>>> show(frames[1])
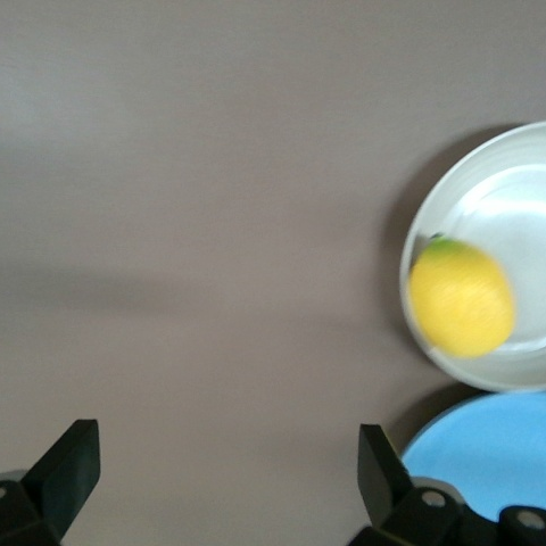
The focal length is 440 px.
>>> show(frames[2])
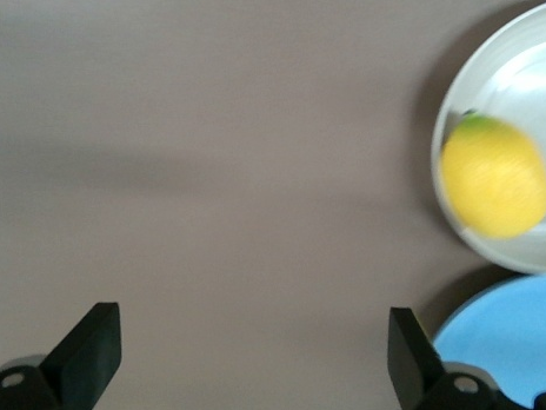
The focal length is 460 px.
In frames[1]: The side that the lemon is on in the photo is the right.
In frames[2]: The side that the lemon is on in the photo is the right.
